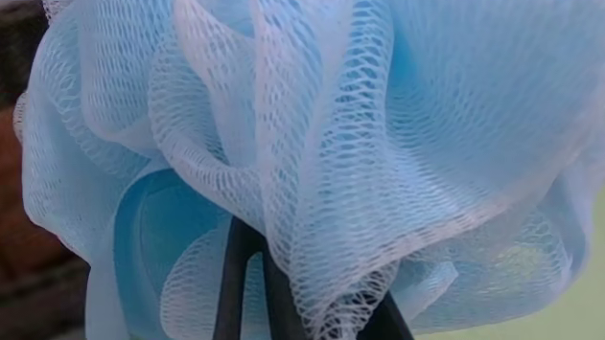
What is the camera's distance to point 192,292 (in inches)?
6.31

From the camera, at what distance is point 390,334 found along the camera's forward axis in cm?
12.1

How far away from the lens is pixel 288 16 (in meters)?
0.123

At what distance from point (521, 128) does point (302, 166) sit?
4.3 centimetres

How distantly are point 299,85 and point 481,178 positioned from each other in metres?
0.041

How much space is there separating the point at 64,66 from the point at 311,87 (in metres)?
0.072

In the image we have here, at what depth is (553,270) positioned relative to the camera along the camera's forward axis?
167 mm

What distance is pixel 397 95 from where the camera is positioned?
0.434ft

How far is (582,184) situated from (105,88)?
0.119m

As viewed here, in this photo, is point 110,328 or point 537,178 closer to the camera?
point 537,178

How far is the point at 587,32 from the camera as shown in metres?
0.115

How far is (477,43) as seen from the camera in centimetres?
12.1

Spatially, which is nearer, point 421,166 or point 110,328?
point 421,166

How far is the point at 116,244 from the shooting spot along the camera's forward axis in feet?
0.589

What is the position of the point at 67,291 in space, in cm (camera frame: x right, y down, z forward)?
(-10.1, 5.2, 25.3)

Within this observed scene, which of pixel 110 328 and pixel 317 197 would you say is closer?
pixel 317 197

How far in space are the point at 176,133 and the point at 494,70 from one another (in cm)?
6.6

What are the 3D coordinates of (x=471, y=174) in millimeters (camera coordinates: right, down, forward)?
(34, 1, 130)

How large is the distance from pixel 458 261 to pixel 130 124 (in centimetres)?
8.9

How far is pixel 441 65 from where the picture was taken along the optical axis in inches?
4.94

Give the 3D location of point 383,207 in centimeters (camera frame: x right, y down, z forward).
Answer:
(1.6, 0.8, 12.6)
